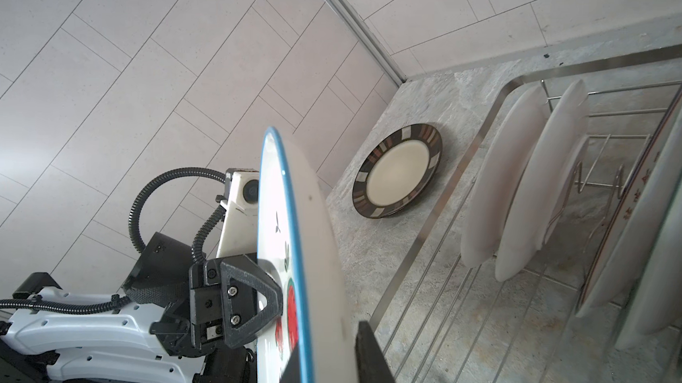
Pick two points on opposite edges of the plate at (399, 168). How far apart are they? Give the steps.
Physical size ≈ 22.0 cm
Edge pixels: (357, 210), (437, 130)
Size in the image = √((437 − 357)² + (210 − 130)²) = 113 px
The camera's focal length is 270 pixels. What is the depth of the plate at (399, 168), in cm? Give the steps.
Depth = focal length × physical size / size in the image = 270 × 22.0 / 113 = 52.6 cm
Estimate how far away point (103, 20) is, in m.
0.578
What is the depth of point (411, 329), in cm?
38.0
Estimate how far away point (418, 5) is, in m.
0.605
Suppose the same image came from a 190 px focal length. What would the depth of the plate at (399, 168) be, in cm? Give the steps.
Depth = focal length × physical size / size in the image = 190 × 22.0 / 113 = 37.0 cm
